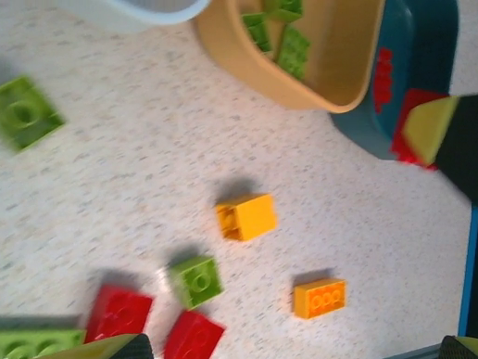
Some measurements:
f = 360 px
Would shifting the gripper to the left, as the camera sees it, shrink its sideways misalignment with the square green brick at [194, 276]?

Yes

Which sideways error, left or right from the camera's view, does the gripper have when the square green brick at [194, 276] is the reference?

Right

